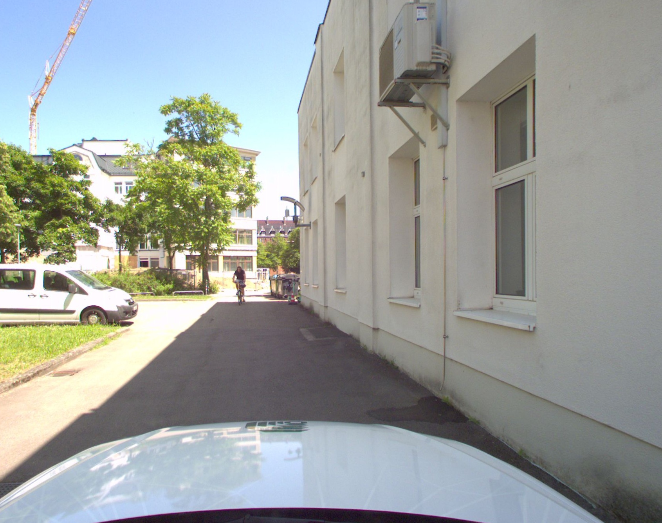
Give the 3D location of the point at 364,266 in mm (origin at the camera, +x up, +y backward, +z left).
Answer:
(-94, -7247, -575)

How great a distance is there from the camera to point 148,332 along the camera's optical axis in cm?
940

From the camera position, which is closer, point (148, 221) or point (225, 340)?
point (225, 340)

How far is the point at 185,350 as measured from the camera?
7.27m

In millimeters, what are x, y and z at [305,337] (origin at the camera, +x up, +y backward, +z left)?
(-1762, -8856, 624)

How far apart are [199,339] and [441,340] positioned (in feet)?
19.0

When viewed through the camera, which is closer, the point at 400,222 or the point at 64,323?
the point at 400,222

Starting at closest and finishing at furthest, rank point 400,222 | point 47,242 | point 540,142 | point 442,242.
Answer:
point 540,142 → point 442,242 → point 400,222 → point 47,242

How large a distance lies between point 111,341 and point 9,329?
303 cm

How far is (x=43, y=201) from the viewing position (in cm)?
2450

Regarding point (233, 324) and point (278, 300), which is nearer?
point (233, 324)

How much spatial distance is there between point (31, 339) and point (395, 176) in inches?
309

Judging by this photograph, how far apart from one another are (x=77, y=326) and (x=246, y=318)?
5.14 m

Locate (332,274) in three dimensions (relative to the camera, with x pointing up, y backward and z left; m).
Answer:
(-0.36, -10.53, 0.02)

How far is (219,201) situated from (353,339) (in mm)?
20044

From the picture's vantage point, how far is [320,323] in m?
11.0

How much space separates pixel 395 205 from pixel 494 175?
2.18 m

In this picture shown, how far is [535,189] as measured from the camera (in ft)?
10.7

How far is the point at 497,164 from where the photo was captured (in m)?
4.64

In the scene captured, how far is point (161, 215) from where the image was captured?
25.2 metres

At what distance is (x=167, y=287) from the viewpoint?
25.4m

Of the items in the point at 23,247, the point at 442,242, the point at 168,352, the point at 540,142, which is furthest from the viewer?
the point at 23,247

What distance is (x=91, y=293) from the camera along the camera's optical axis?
9806 mm
